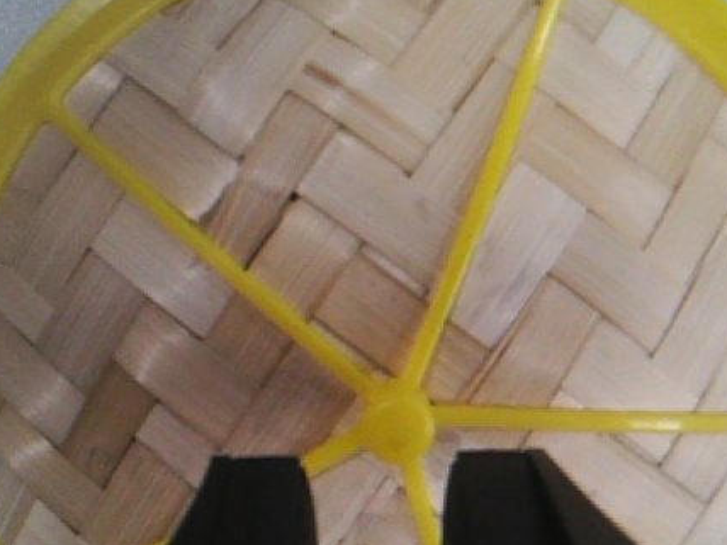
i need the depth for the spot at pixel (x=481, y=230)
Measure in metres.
About 0.167 metres.
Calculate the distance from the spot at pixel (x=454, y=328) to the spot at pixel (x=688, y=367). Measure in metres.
About 0.051 metres.
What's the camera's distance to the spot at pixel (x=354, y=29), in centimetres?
About 17.5 centimetres.
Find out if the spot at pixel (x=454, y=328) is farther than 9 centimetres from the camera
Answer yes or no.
Yes.
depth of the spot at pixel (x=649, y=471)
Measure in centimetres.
About 17.3 centimetres.
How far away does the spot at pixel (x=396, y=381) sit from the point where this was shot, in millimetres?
About 162 millimetres.
